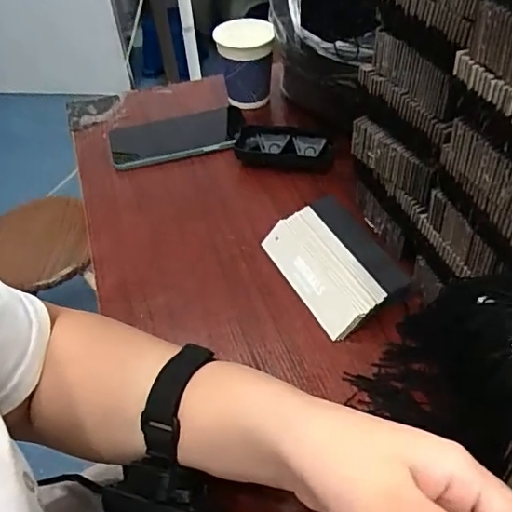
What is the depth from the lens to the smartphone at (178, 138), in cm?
63.2
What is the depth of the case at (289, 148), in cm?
59.1
